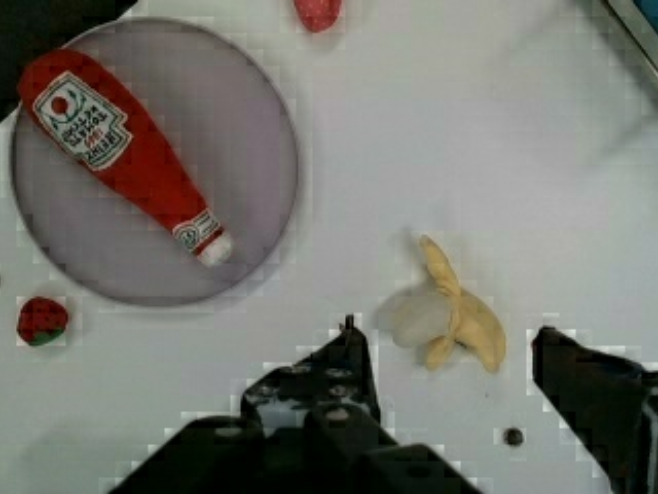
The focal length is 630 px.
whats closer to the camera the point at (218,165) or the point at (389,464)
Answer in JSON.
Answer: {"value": "point at (389,464)"}
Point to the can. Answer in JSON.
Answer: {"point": null}
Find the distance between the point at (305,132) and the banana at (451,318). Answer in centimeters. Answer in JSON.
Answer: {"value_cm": 20.8}
